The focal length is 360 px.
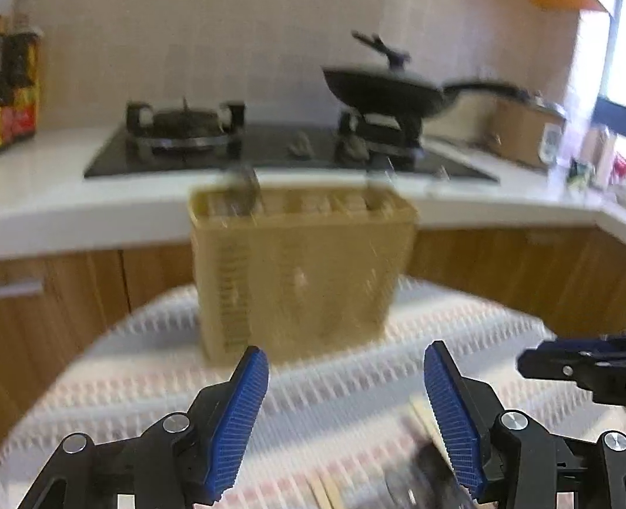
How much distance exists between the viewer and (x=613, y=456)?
4.4 centimetres

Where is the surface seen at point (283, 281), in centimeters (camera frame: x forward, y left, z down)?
(27.6, 2.3, 2.0)

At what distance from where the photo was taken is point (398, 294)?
0.43m

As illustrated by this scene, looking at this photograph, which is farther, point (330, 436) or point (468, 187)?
point (468, 187)

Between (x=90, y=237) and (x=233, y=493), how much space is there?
0.918 ft

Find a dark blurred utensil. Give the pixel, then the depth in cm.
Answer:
[435, 508], 20.0 cm

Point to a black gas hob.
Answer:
[253,150]

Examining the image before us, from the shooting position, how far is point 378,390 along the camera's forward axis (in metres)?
0.30

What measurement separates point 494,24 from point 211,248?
1.34 meters

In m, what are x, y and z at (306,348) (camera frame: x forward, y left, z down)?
(0.323, 0.007, 0.085)

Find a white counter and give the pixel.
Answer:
(24, 191)

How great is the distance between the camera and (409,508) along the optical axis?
0.20 meters

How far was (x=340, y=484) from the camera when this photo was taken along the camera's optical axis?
0.22 m

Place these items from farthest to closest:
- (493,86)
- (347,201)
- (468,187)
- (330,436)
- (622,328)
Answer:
1. (622,328)
2. (468,187)
3. (493,86)
4. (347,201)
5. (330,436)

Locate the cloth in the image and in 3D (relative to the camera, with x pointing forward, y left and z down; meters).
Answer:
(124, 391), at (0.264, 0.165, 0.115)

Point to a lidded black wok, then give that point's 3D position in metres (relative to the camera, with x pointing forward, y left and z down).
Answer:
[388,88], at (0.617, -0.137, -0.313)

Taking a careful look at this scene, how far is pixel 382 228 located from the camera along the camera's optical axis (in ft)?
0.93

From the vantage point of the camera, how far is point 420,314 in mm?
403

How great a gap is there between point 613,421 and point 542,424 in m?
0.11

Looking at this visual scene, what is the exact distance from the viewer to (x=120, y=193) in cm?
34.6

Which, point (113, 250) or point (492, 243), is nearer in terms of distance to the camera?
point (113, 250)

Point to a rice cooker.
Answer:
(529, 129)

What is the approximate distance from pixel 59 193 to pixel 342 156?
42.3 centimetres
